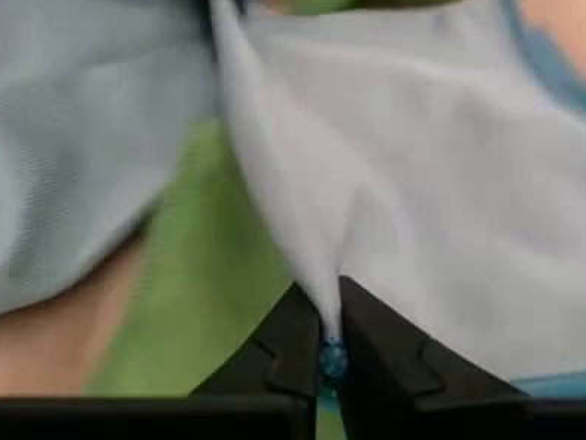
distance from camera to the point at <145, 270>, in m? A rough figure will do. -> ~0.15 m.
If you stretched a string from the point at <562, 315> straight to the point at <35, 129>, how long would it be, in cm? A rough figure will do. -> ~19 cm.
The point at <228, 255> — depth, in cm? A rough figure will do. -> ~15 cm.
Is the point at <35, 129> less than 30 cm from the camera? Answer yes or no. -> Yes.
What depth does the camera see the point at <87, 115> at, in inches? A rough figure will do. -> ~7 in.
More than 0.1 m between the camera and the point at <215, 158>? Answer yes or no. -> Yes.
